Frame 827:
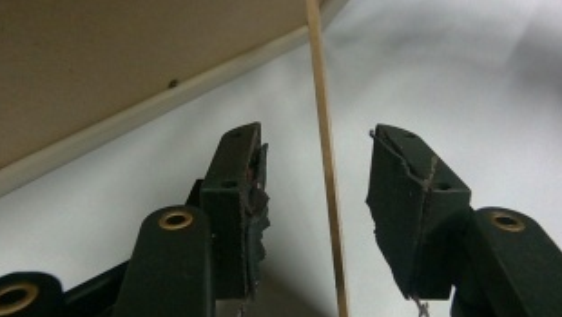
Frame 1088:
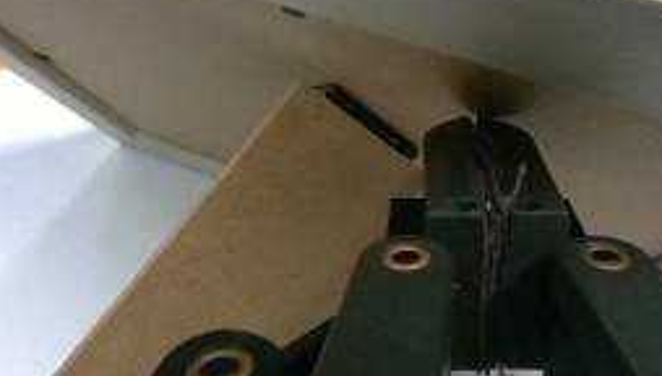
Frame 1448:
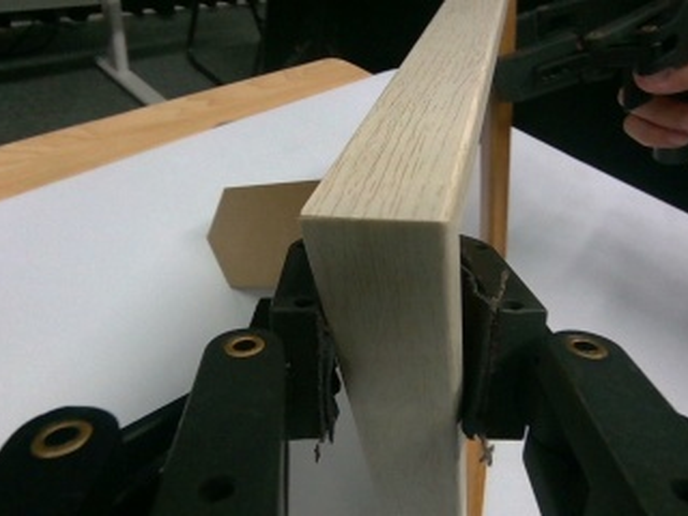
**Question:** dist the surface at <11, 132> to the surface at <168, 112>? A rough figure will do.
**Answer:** around 1165 millimeters

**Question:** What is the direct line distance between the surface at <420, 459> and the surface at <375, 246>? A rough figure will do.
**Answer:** around 54 millimeters

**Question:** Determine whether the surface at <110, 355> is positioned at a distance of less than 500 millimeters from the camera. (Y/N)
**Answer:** Y

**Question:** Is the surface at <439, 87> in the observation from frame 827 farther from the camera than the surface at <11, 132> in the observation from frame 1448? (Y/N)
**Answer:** N

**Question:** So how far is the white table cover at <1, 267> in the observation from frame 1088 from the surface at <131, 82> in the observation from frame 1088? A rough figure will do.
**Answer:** around 99 millimeters

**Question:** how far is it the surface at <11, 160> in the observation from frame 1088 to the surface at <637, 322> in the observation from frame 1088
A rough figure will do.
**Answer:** around 297 millimeters

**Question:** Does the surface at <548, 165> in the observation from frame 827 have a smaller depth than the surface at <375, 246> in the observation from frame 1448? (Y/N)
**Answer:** N

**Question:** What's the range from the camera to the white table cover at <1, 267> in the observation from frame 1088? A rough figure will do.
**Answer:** around 254 millimeters

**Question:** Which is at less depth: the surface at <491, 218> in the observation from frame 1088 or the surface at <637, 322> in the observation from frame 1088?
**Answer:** the surface at <637, 322> in the observation from frame 1088

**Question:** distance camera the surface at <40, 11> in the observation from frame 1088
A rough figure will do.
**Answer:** around 188 millimeters

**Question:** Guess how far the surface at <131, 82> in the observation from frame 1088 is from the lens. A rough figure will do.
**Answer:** around 219 millimeters

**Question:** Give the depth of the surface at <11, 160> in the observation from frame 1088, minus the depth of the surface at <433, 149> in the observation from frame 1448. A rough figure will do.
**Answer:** 213 millimeters

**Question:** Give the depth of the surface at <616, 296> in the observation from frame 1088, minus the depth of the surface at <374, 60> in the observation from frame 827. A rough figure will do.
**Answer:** -214 millimeters

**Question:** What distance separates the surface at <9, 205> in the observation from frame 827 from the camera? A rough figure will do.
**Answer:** around 181 millimeters

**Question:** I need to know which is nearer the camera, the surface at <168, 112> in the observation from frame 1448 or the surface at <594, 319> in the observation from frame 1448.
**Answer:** the surface at <594, 319> in the observation from frame 1448

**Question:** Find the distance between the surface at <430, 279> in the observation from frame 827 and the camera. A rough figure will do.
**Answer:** around 81 millimeters

